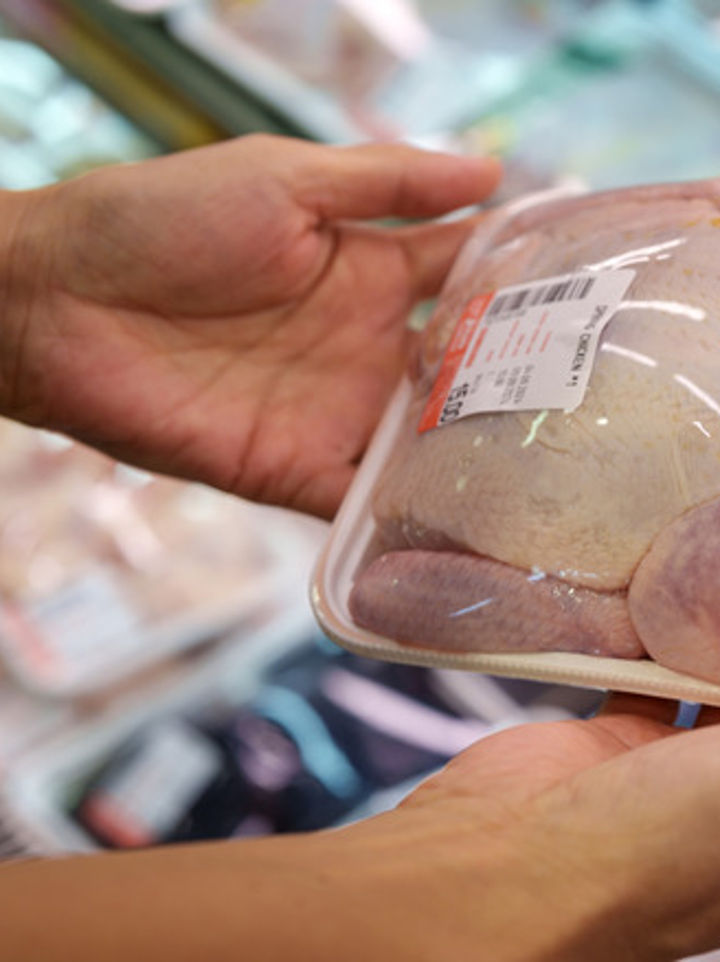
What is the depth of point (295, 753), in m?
0.871
